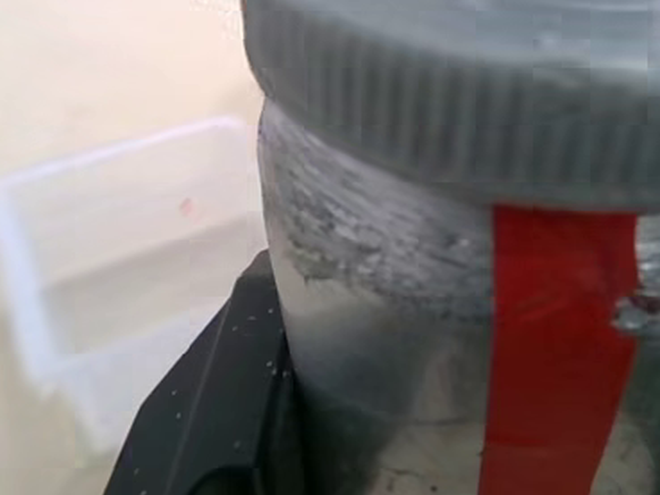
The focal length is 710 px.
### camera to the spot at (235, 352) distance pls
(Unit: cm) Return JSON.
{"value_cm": 6.9}

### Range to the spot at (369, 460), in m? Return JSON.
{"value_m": 0.064}

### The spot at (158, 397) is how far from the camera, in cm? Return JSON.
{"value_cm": 6.7}

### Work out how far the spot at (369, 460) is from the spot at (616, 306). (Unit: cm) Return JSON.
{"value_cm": 2.6}

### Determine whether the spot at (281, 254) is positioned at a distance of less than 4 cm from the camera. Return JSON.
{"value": false}

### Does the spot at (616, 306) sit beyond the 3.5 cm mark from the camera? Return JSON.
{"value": true}

